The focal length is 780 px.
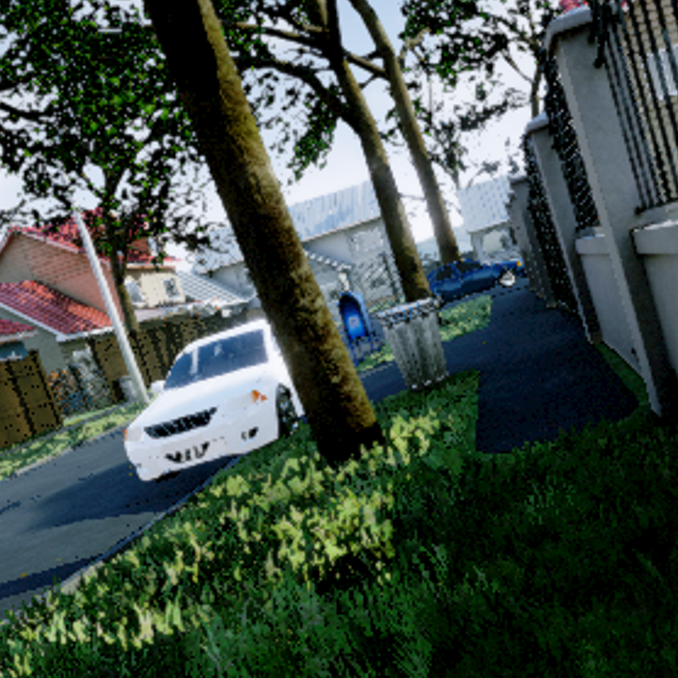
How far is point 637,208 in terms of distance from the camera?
4.57 m

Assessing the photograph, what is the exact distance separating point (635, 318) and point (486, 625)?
2.70 metres

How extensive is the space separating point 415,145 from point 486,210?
25.7 metres

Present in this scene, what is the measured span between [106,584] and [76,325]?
35.3 meters

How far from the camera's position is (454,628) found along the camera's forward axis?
284 cm

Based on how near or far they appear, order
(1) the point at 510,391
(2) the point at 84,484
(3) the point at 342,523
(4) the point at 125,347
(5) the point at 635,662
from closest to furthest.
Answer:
(5) the point at 635,662, (3) the point at 342,523, (1) the point at 510,391, (2) the point at 84,484, (4) the point at 125,347

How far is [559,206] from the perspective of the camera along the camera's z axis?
8.16 meters

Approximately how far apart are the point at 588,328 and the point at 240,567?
5395mm

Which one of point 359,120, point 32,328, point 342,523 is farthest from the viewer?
point 32,328

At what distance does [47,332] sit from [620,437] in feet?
118

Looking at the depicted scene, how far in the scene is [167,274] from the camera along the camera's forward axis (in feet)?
159

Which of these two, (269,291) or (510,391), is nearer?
(269,291)

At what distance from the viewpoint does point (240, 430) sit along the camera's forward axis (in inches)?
329

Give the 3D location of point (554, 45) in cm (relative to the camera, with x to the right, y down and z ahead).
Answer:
(136, -182, 478)

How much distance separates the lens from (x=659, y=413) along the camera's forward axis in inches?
187

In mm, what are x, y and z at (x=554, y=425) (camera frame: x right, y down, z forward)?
(1600, 641, 5527)

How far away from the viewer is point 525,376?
24.8 feet

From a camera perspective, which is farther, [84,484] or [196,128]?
[84,484]

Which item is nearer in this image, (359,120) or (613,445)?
(613,445)

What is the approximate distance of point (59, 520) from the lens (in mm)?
8925

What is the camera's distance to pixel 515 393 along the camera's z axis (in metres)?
6.96

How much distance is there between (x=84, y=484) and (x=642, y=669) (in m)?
10.2

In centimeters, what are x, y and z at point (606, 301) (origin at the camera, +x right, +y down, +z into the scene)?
(249, -34, 695)
